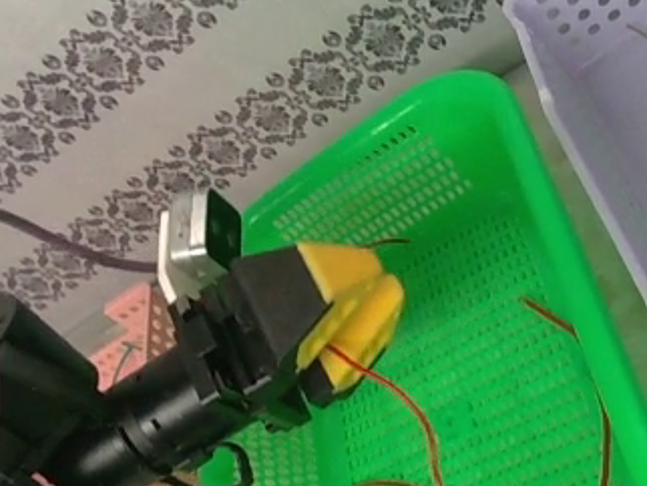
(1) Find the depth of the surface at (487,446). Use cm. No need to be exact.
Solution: 47 cm
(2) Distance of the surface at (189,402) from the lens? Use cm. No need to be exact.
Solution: 36 cm
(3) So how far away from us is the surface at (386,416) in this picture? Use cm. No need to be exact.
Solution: 54 cm
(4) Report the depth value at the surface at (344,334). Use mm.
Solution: 398 mm
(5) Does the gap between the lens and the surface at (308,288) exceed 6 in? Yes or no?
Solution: yes
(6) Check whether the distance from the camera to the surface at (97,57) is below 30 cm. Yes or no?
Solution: no
